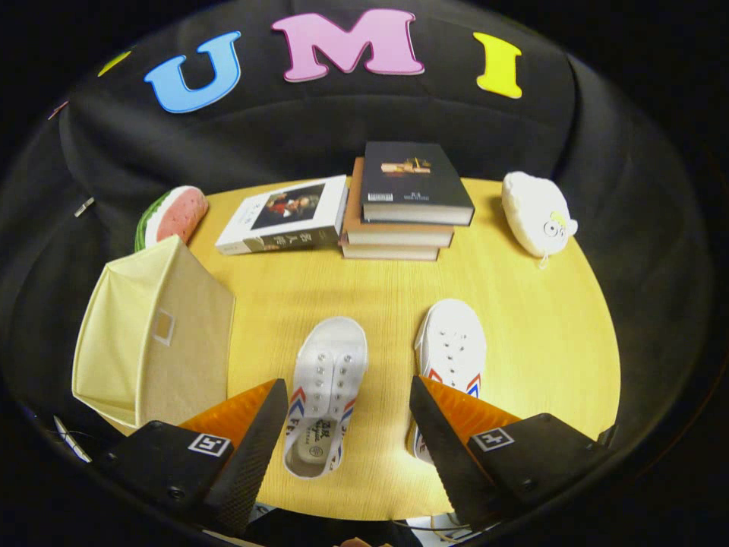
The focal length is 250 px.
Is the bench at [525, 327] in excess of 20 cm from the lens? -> Yes.
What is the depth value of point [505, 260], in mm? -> 422 mm.
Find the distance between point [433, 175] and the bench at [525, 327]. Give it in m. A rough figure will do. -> 0.33 m.
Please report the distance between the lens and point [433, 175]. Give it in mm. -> 409 mm.
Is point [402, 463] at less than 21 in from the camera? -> Yes.
